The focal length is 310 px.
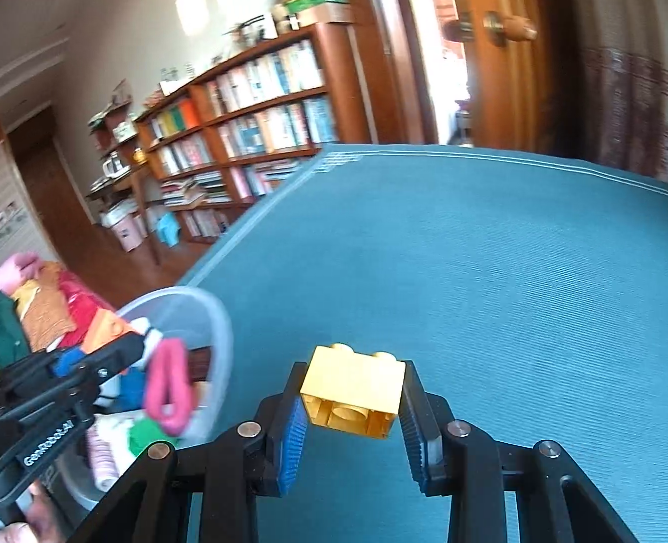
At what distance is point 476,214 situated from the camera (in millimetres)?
292

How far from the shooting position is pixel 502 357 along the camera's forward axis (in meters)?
0.171

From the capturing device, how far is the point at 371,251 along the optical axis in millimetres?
290

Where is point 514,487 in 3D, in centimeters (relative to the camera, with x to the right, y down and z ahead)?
(4.7, 5.6, 5.5)

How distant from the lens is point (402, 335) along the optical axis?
0.682 feet

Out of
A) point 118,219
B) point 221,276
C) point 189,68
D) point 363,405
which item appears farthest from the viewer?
point 118,219

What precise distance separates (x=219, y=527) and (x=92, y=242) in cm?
463.6

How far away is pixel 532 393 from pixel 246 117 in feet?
4.986

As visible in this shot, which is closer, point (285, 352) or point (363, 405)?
point (363, 405)

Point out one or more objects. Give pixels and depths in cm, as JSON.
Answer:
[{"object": "mat", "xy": [531, 284], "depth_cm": 20.6}, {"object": "yellow brick", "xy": [354, 389], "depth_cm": 9.0}]

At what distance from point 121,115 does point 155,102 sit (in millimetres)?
834

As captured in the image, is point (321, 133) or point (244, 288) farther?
point (321, 133)

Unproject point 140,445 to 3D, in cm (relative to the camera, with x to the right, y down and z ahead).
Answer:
(-12.6, 10.7, 14.3)

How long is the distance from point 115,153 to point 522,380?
266.4 cm

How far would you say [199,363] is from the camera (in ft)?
0.676

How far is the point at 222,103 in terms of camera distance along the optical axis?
131.1 centimetres

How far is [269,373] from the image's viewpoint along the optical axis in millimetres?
213

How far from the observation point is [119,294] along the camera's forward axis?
1.922 metres
